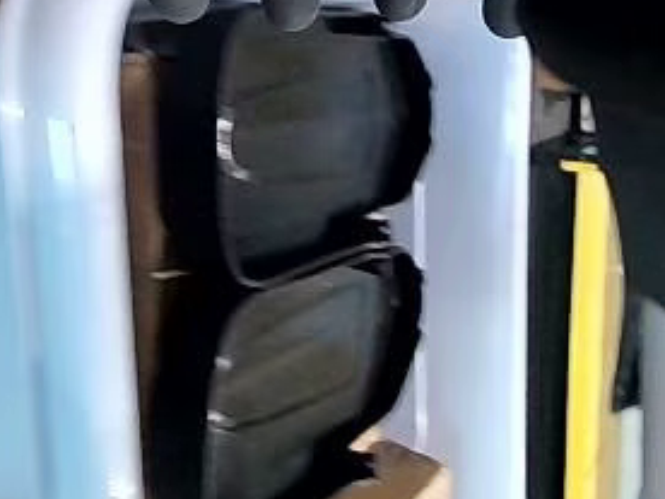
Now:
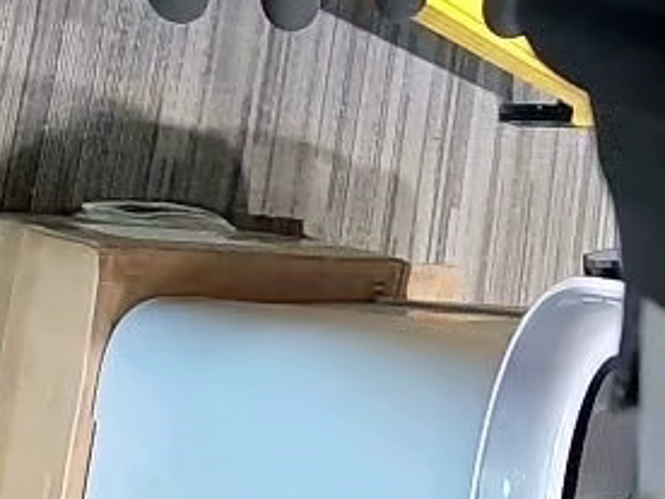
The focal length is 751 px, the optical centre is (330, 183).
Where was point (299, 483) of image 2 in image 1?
out of view
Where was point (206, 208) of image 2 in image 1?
out of view
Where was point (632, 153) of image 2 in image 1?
on the gripper
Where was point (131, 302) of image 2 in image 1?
out of view
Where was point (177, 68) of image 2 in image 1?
out of view
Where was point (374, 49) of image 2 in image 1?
out of view
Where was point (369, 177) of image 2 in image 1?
out of view
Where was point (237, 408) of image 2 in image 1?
out of view
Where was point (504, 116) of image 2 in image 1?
out of view
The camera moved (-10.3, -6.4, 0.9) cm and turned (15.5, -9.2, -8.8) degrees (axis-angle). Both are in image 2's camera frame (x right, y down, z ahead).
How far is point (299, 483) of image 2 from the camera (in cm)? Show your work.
In image 1: out of view, so can't triangulate
Depth ≈ 32.2 cm
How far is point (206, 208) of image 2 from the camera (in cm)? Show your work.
In image 1: out of view, so can't triangulate
Depth ≈ 78.0 cm
